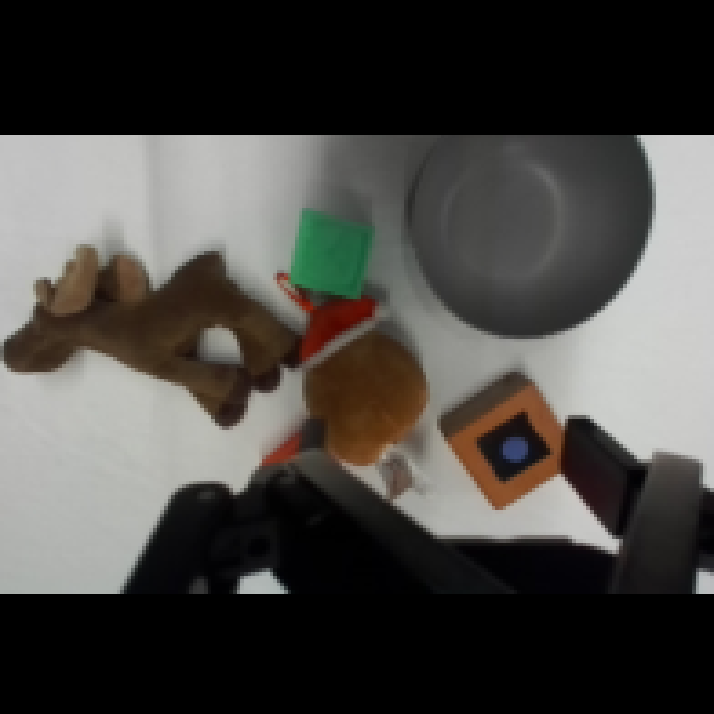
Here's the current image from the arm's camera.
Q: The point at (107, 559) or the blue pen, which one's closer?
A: not in the image
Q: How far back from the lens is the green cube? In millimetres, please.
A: about 338 mm
